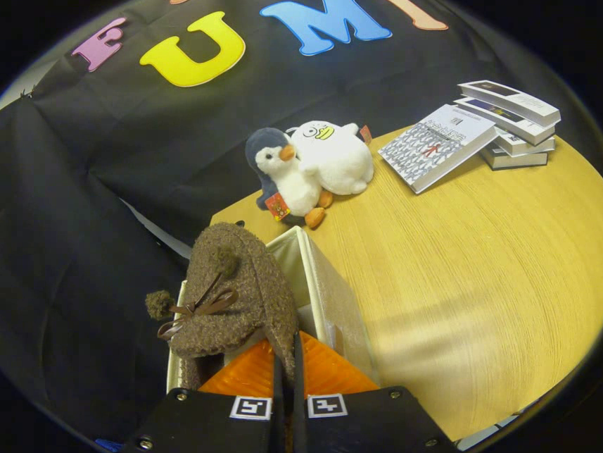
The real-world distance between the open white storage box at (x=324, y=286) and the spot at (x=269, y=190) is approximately 30.3 cm.
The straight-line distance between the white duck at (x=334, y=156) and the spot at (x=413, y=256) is 25.3 cm.
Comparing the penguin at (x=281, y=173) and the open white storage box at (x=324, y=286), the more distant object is the penguin.
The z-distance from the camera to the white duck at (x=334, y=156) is 42.5 cm.
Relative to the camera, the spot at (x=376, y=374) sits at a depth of 24.0 cm.
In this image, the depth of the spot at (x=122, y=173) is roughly 67.9 cm.
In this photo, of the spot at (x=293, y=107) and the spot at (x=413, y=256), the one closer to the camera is the spot at (x=413, y=256).
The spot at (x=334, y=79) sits 57.8 cm from the camera.
